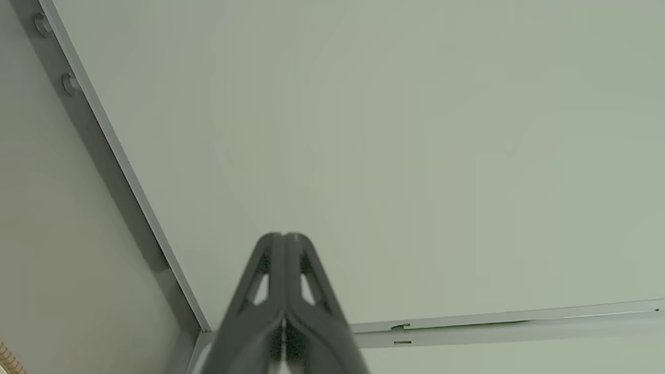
Q1. Relative to the camera, is the point at 175,287 nearer than the point at 187,66? Return JSON.
A1. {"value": false}

Q2. If I'm looking through this camera, how far away is the point at 115,360? Answer in inches. Return JSON.
A2. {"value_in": 28.0}

Q3. The point at 628,115 is it farther from camera than the point at 16,304? Return JSON.
A3. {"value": true}

Q4. Estimate depth: the point at 521,98. Answer in inches. Return JSON.
A4. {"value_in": 25.6}

Q5. At what distance from the camera does the point at 442,28 appear? Answer in inches. Return JSON.
A5. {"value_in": 23.9}

